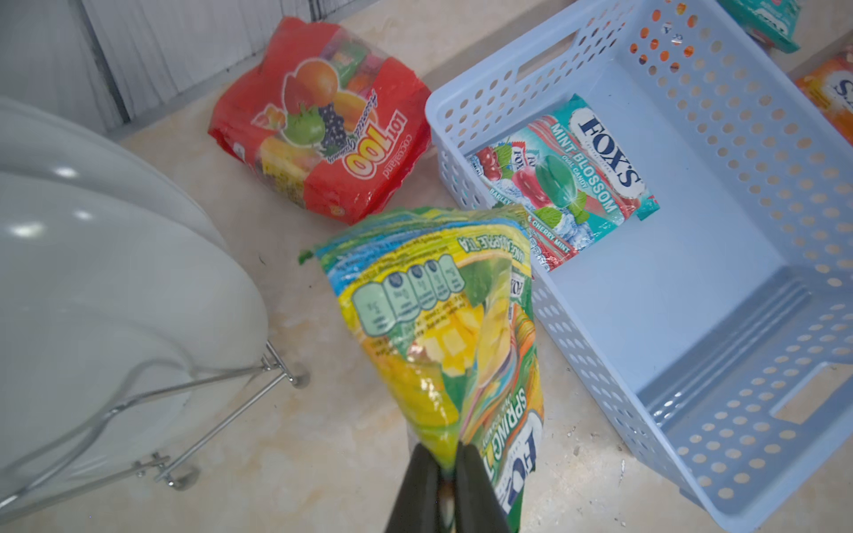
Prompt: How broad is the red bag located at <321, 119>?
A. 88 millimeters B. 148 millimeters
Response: B.

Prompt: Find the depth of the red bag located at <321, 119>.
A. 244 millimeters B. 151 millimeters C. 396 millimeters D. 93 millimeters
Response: A.

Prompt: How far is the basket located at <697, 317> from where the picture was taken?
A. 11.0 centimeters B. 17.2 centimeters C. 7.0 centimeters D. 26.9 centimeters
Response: D.

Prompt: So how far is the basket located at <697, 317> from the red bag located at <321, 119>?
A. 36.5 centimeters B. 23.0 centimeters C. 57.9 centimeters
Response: A.

